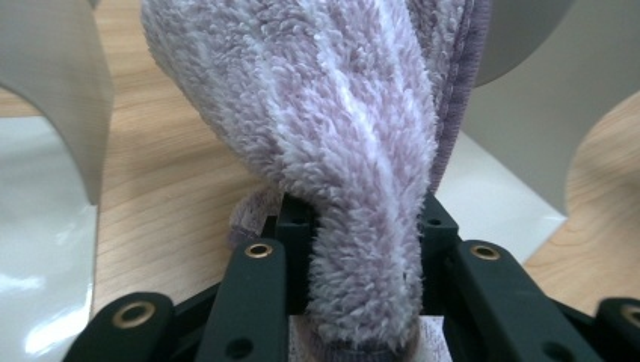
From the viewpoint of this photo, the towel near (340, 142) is 7.7 centimetres away.
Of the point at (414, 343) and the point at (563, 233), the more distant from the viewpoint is the point at (563, 233).
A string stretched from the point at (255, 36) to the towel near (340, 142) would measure 3.4 centimetres.
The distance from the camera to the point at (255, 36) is 8.1 centimetres.
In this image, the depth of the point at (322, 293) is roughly 7.5 centimetres.
